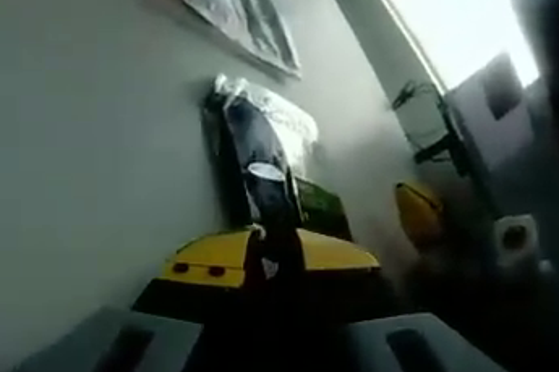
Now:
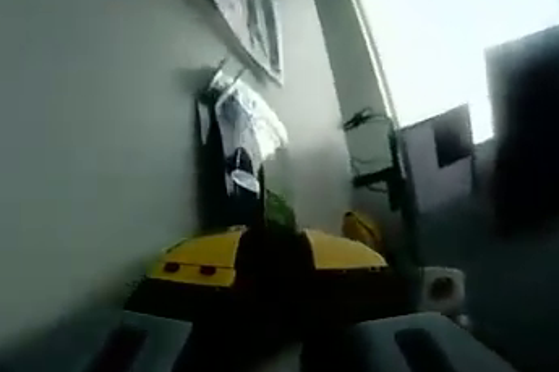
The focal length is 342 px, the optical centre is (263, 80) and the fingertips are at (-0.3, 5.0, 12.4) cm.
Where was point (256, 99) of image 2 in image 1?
[270, 95]
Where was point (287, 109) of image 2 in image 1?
[315, 100]
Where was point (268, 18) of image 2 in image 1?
[271, 20]
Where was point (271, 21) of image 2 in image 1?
[275, 22]
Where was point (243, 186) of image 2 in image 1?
[264, 177]
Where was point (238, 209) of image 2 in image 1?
[265, 200]
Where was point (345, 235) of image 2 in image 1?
[402, 209]
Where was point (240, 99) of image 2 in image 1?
[250, 98]
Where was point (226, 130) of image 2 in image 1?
[237, 129]
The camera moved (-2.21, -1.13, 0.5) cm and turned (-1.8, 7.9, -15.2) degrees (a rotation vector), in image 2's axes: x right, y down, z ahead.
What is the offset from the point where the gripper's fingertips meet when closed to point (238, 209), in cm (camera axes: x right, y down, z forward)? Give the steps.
Same point in image 1: (265, 200)
Lens distortion: small
With the camera's turn undone = (265, 200) rotated by (1.8, -7.9, 15.2) degrees = (188, 180)
Disparity in x = 188 - 238 = -50 px
Pixels from centre = 188 - 263 = -75 px
Depth = (focal length * move right - pixels from centre * move ahead) / disparity = (342 * (-2.21) - (-75) * 0.5) / (-50) = (-755.82 - (-37.5)) / (-50) = -718.32 / (-50) = 14.4 cm
Right of the camera: about -1.1 cm
Down from the camera: about 5.7 cm
From the fingertips = (right, down, depth) - fingertips = (-1.1, 5.7, 14.4) - (-0.3, 5.0, 12.4) = (-0.8, 0.7, 2.0) cm
Between the fingers? no
